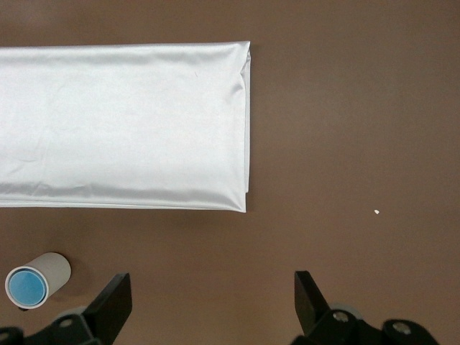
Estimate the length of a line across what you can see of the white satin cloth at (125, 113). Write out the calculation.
Actual size ~ 34.7 cm
Edges: (125, 45), (125, 207)
Size in pixels = 207 - 45 = 162 px
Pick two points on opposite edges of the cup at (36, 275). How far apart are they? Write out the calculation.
Actual size ~ 8.7 cm
Edges: (29, 261), (47, 298)
Size in pixels = sqrt((47 - 29)**2 + (298 - 261)**2) = 41 px
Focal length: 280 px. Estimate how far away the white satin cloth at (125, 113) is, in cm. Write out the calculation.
Distance from the camera = focal length * actual size / size in pixels = 280 * 34.7 / 162 = 60.0 cm
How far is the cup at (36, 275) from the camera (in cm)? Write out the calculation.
Distance from the camera = focal length * actual size / size in pixels = 280 * 8.7 / 41 = 59.4 cm
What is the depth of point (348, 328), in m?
0.10
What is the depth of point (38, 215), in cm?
64.7
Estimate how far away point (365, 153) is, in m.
0.58
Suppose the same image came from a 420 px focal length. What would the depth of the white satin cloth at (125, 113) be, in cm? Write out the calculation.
Distance from the camera = focal length * actual size / size in pixels = 420 * 34.7 / 162 = 90.0 cm
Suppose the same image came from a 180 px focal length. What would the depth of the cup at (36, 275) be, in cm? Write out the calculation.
Distance from the camera = focal length * actual size / size in pixels = 180 * 8.7 / 41 = 38.2 cm
